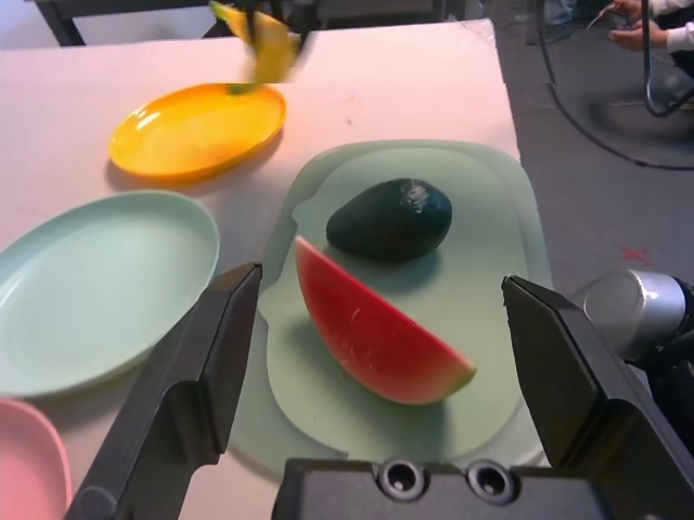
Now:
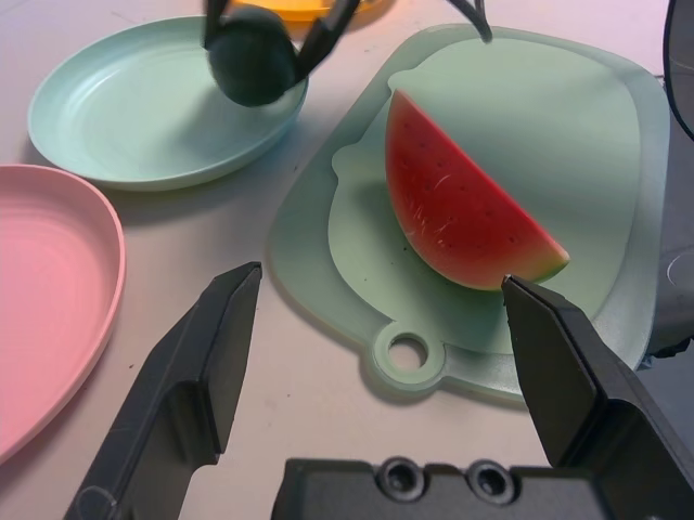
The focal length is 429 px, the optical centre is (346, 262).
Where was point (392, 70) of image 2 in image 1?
[293, 204]
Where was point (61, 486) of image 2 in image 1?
out of view
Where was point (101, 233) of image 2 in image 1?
[39, 448]
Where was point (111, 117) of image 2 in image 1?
[33, 316]
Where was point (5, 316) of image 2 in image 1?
out of view
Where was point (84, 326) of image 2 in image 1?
out of view
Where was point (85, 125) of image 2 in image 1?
[6, 332]
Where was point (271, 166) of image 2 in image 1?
hidden
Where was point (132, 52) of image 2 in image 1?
[45, 246]
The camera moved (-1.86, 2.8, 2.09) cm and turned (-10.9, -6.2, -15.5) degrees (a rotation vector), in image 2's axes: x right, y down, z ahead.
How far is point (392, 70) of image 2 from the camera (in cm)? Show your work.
Same point in image 1: (293, 204)
Lens distortion: small
Corrected for the turn = (293, 204) rotated by (10.9, 6.2, 15.5) degrees = (367, 113)
Disparity in y = 113 - 70 = 43 px
Pixels from centre = 113 - 262 = -149 px
Depth = (focal length * move down - pixels from centre * move ahead) / disparity = (429 * 2.8 - (-149) * 2.09) / 43 = (1201.2 - (-311.41)) / 43 = 1512.61 / 43 = 35.2 cm
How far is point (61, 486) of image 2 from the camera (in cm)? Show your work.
Same point in image 1: out of view, so can't triangulate
Depth by eye: about 18.5 cm
